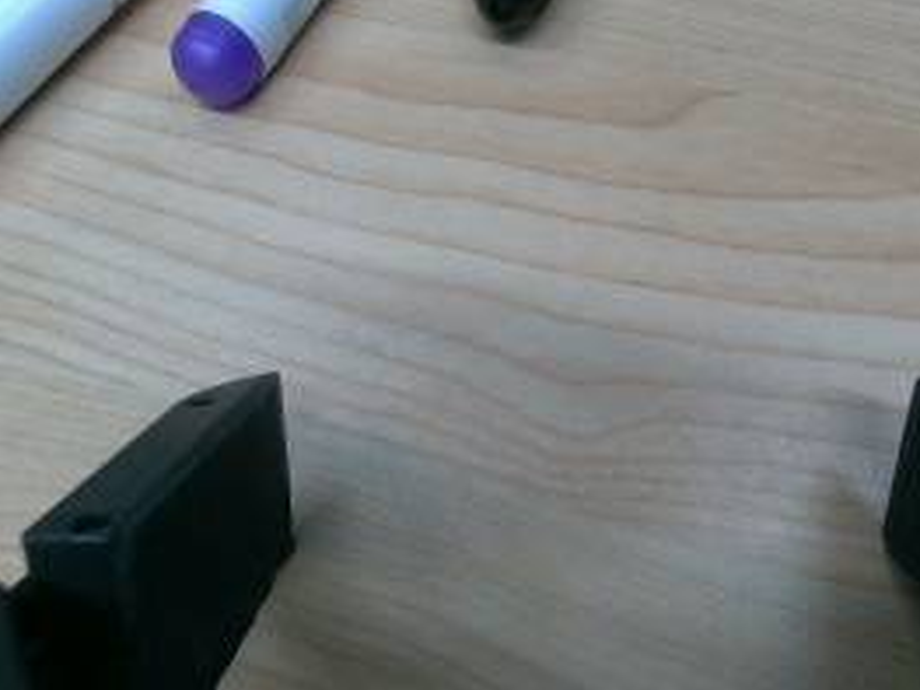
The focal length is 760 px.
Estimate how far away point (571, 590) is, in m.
0.099
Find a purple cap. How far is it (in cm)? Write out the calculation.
Location: (211, 54)
Opposite edges: (192, 88), (239, 31)
Size in pixels = sqrt((239 - 192)^2 + (88 - 31)^2) = 74 px
Physical size ≈ 1.3 cm
Depth = focal length * physical size / size in pixels = 760 * 1.3 / 74 = 13.4 cm
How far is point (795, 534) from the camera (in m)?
0.102
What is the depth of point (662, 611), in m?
0.097
